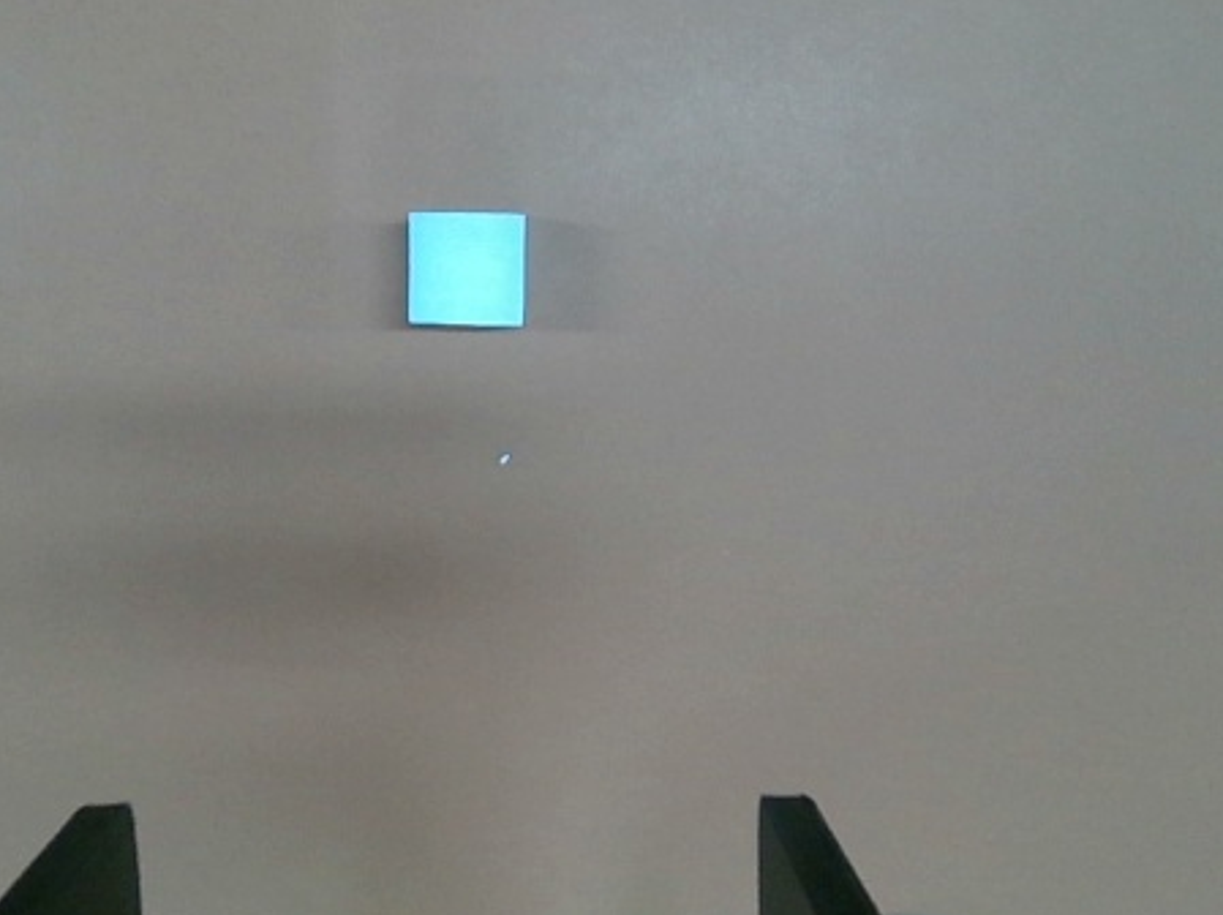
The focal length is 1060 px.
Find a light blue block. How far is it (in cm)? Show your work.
Pixel: (467, 254)
Edges: (409, 270), (524, 270)
Apparent size = 524 − 409 = 115 px
Physical size ≈ 6.0 cm
Distance = focal length × physical size / apparent size = 1060 × 6.0 / 115 = 55.3 cm
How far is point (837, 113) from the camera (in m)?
0.592
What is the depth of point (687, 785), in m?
0.670
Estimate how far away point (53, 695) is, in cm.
66.8
